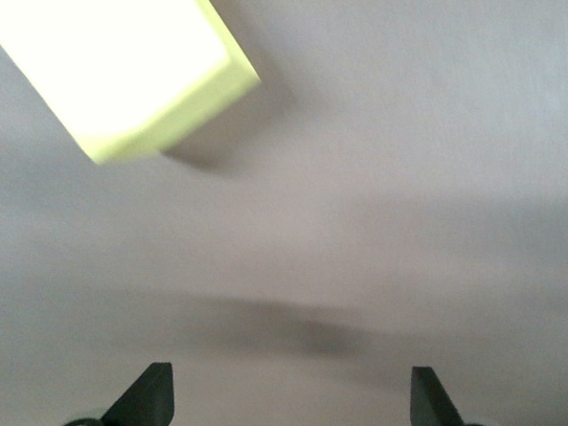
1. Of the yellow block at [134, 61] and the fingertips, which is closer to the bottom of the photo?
the fingertips
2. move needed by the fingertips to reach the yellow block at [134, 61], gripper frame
left 5.0cm, up 12.1cm and back 2.2cm
